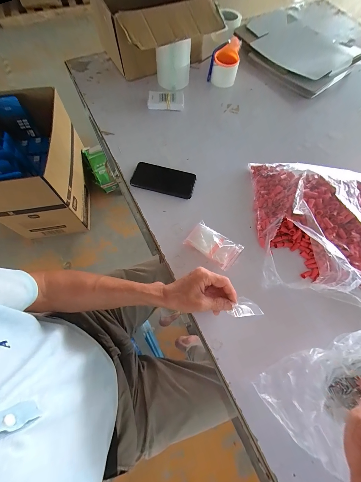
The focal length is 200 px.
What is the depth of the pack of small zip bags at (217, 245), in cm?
43.3
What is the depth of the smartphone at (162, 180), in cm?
50.7
